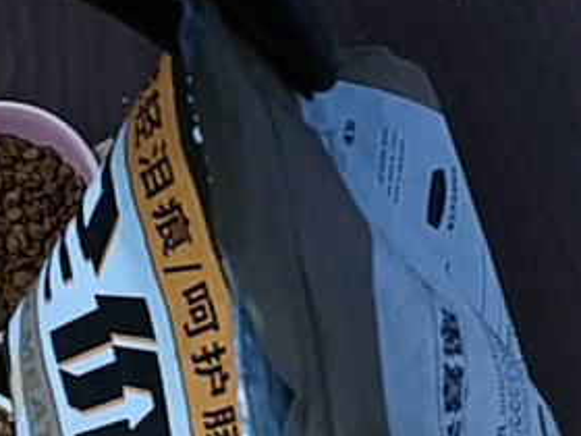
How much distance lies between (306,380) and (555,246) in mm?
368

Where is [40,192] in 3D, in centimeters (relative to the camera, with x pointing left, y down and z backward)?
(12.5, -1.0, -33.8)

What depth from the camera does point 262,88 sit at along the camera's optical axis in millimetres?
96

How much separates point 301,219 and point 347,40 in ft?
1.258

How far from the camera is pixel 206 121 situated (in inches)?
3.32

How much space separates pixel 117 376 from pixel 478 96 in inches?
14.22

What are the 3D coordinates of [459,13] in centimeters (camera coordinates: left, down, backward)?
(-12.1, -14.6, -48.1)

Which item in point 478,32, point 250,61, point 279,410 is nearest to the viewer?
point 279,410

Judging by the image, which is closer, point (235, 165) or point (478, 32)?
point (235, 165)

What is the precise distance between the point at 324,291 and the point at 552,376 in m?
0.331

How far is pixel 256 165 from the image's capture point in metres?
0.086

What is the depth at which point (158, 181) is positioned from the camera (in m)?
0.139

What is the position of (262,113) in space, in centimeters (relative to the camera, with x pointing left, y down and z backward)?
(0.4, -1.4, -9.3)

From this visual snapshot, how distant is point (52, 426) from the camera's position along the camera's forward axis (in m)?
0.169

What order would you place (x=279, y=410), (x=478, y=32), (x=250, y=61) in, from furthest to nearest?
(x=478, y=32)
(x=250, y=61)
(x=279, y=410)

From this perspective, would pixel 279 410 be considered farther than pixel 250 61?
No

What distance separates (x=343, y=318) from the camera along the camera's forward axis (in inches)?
3.57

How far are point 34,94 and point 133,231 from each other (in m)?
0.301

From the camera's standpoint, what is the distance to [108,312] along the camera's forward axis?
153 mm

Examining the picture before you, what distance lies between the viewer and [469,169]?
42.6 cm

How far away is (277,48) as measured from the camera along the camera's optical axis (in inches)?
3.94

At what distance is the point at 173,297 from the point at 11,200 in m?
0.222
